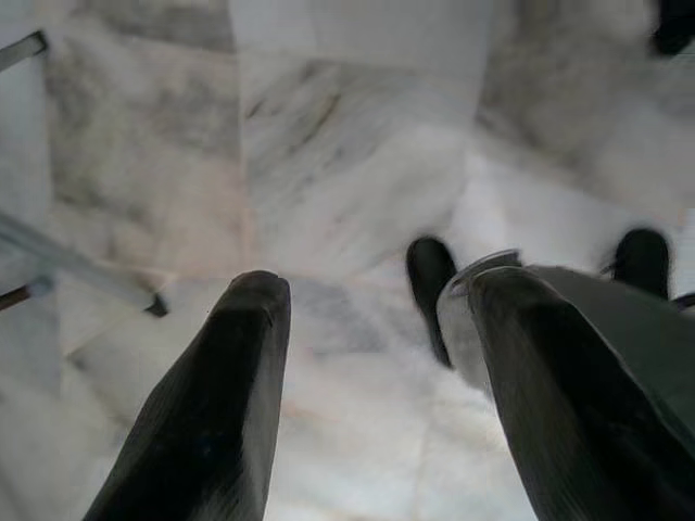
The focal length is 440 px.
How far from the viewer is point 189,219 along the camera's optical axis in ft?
2.15

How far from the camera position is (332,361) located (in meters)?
0.65

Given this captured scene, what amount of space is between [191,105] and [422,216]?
368 millimetres

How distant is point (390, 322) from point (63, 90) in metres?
0.60

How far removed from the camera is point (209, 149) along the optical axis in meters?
0.64

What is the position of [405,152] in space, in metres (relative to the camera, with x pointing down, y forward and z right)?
(-0.147, 0.612, 0.073)

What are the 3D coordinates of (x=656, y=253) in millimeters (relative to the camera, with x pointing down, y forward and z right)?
(-7, 578, 398)

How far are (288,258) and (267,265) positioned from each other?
0.03 meters

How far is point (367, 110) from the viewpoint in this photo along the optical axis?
0.61 m

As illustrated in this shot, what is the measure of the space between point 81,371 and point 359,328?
48.0cm

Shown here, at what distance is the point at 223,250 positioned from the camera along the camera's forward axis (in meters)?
0.65

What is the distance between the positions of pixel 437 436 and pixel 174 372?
0.65 meters

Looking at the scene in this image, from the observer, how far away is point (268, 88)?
2.047 ft

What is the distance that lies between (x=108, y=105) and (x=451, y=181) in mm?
513

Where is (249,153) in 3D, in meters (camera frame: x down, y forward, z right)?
(-0.151, 0.636, -0.148)

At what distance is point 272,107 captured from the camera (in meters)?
0.63

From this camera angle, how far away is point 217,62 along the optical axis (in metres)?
0.63

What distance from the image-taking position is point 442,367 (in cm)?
63.6
